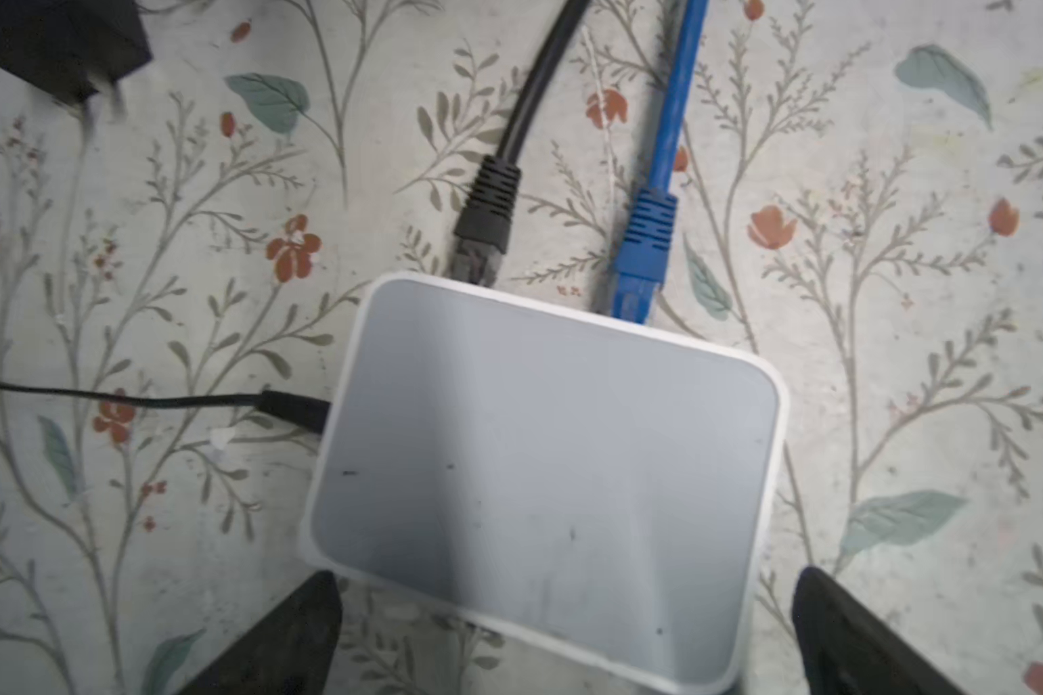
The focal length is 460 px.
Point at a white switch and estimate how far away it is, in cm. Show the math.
Position in the image: (549, 478)
Endpoints: (325, 425), (762, 538)
Size in the image = √((762 − 325)² + (538 − 425)²) = 451 px
Real size ≈ 10.3 cm
Depth = focal length × real size ÷ size in the image = 460 × 10.3 ÷ 451 = 10.5 cm
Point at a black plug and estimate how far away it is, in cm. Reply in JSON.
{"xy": [484, 231], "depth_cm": 11.8}
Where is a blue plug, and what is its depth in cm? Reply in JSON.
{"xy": [644, 253], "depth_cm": 11.2}
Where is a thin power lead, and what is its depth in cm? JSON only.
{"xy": [126, 397], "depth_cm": 14.4}
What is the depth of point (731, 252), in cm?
12.4
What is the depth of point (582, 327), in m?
0.10
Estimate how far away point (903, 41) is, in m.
0.13
